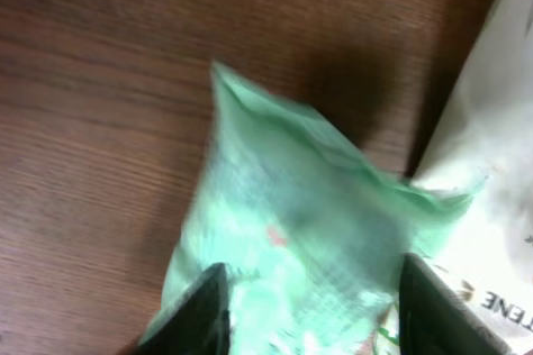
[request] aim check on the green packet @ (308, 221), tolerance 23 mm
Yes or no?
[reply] Yes.
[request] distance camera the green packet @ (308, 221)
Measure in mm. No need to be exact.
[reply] About 99 mm from the camera.
